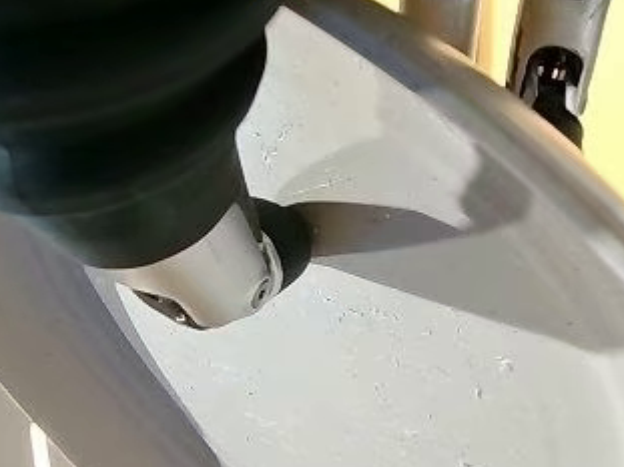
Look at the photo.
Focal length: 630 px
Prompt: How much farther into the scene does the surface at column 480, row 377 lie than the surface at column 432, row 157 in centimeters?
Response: 2.6 centimetres

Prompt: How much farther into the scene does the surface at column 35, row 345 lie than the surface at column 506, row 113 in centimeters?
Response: 11.7 centimetres

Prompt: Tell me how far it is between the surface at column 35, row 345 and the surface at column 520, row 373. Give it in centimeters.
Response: 13.7 centimetres

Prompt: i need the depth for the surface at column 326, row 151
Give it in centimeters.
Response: 11.3 centimetres

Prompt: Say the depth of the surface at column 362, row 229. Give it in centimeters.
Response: 12.0 centimetres

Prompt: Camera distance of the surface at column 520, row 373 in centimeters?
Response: 11.6 centimetres

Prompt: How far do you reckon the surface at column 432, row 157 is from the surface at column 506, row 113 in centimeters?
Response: 3.0 centimetres

